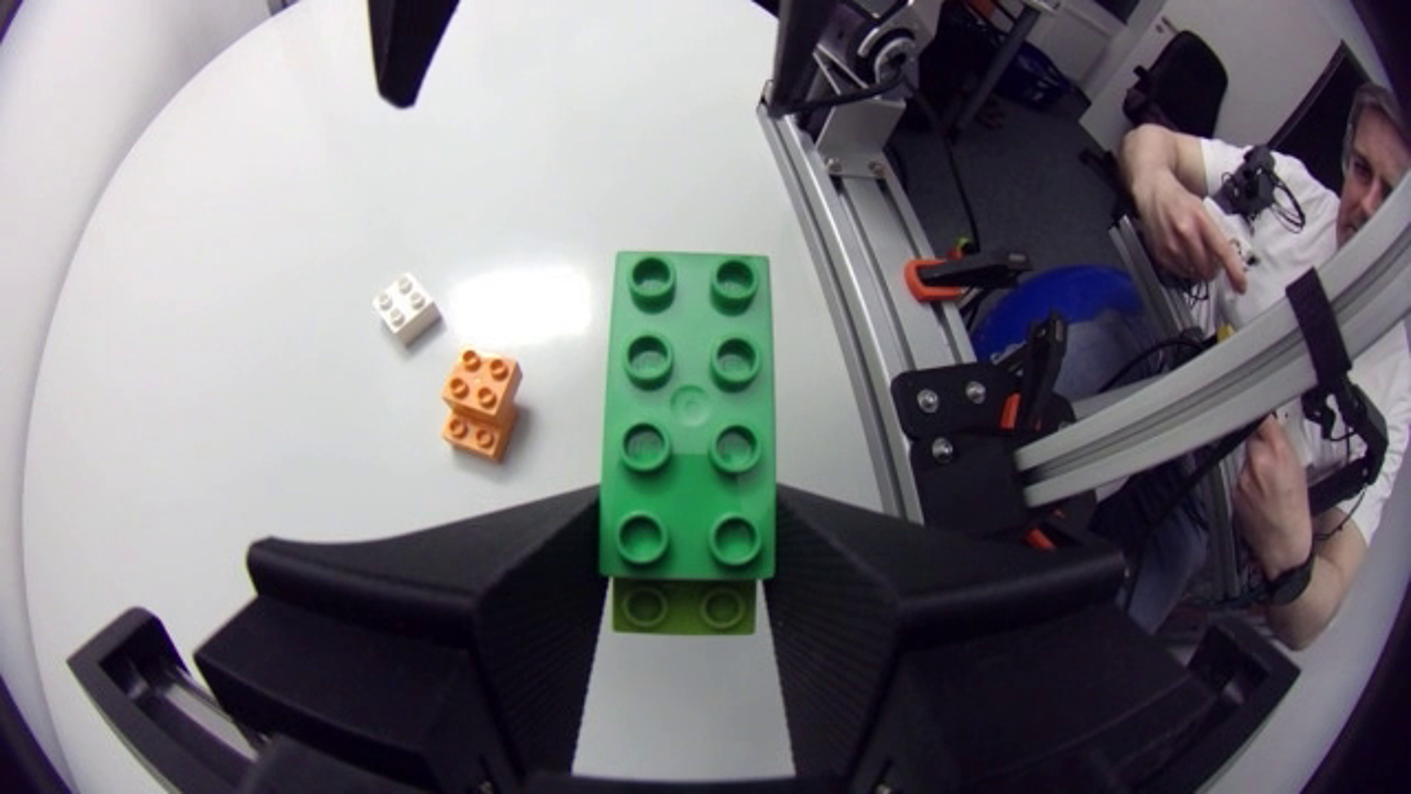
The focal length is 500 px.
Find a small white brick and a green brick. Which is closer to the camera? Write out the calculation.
Small white brick: pixel (408, 312), depth ~ 26.5 cm
Green brick: pixel (688, 422), depth ~ 9.2 cm
Depths: 9.2 < 26.5
Answer: green brick
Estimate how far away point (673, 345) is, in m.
0.10
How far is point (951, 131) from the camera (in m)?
1.54
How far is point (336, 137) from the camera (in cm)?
34.0
